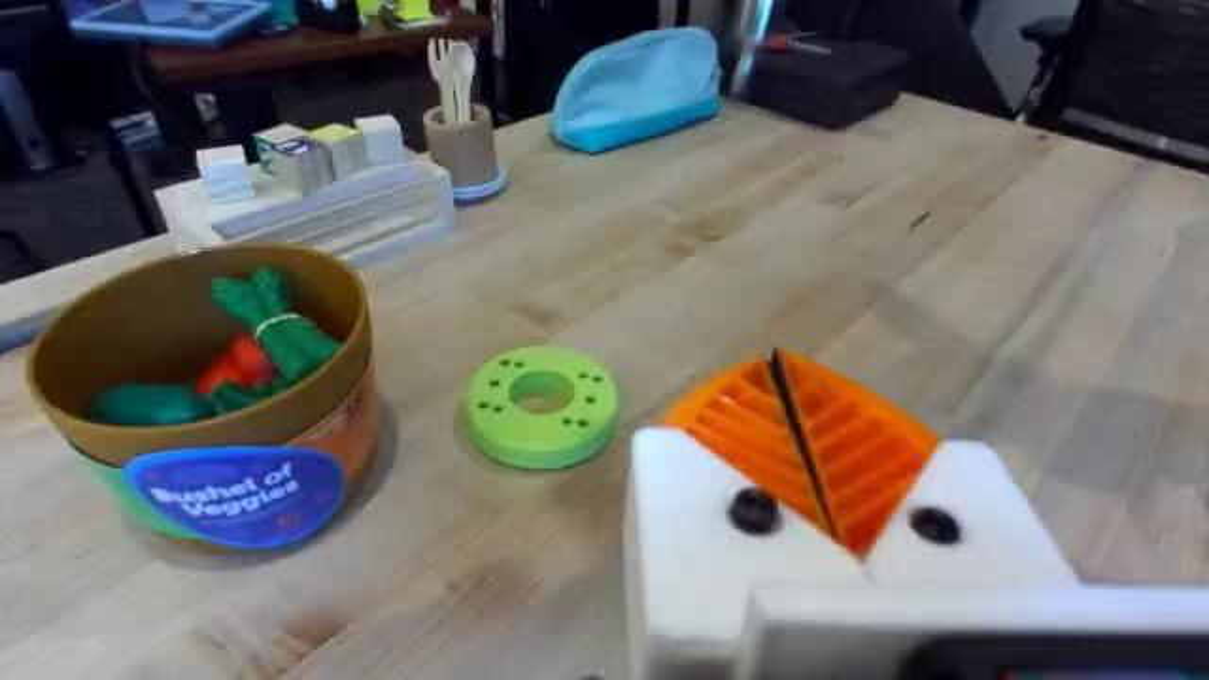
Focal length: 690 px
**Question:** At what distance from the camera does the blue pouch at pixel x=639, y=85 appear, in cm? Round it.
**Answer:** Around 72 centimeters

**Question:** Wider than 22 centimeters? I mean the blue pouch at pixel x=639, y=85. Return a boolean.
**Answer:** False

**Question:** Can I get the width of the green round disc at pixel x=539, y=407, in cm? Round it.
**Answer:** Around 8 centimeters

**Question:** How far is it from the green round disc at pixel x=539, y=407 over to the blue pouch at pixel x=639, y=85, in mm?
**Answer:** Around 451 millimeters

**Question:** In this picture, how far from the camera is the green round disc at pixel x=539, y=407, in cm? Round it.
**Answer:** Around 41 centimeters

